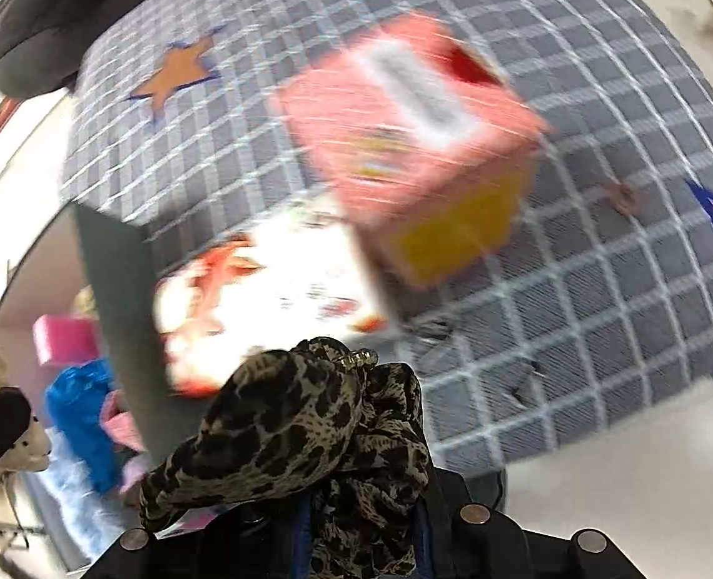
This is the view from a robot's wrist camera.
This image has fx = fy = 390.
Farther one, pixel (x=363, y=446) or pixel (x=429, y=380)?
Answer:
Pixel (x=429, y=380)
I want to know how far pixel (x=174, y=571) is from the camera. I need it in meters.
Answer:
0.057 m
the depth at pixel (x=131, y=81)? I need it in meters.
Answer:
0.410 m
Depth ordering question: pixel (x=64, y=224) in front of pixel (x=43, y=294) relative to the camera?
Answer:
Yes
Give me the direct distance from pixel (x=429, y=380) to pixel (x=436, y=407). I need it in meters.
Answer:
0.019 m
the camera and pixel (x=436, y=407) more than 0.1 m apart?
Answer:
Yes
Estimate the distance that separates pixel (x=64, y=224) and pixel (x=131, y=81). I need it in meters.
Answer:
0.271 m
